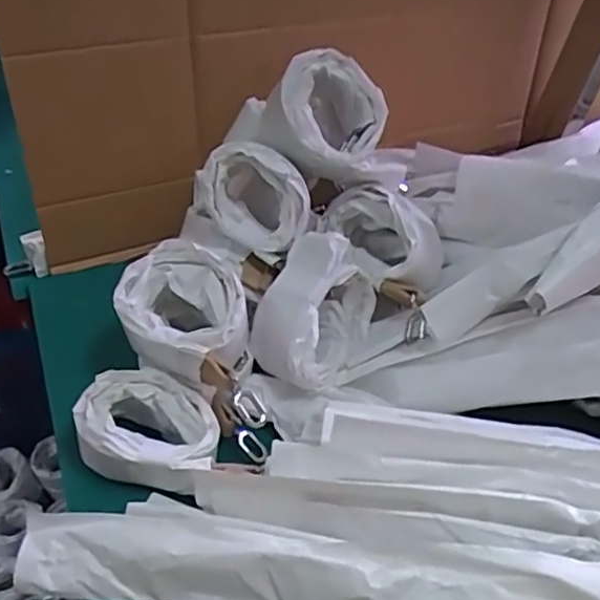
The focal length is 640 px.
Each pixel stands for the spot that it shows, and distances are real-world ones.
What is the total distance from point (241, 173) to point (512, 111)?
0.405 metres

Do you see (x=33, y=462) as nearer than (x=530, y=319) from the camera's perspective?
No

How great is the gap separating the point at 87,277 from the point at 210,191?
205 millimetres

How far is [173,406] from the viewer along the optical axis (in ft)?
1.579

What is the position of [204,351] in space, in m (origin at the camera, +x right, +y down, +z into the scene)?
(-0.069, 0.037, 0.455)

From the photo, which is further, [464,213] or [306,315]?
[464,213]

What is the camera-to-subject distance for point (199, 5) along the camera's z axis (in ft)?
1.873

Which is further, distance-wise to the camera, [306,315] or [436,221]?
[436,221]

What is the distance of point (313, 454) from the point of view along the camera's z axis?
1.425ft

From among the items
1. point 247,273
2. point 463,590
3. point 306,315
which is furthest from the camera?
point 247,273

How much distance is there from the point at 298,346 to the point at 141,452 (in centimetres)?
13.9

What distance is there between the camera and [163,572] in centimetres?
41.0

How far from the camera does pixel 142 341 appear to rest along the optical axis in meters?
0.474

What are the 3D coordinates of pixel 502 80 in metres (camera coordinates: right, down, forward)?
(0.244, -0.265, 0.799)

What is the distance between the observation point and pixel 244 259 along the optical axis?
558mm

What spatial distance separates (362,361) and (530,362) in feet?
0.424

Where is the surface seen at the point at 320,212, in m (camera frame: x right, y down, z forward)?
(0.018, -0.080, 0.592)

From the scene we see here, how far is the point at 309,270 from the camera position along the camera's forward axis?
0.506 metres

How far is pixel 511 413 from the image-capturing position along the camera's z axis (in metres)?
0.488

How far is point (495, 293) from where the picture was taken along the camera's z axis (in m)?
0.500

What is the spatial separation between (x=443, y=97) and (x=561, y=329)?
409 millimetres

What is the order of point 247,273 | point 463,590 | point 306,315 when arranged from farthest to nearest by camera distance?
point 247,273 > point 306,315 > point 463,590

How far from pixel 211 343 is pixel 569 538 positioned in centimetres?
26.4
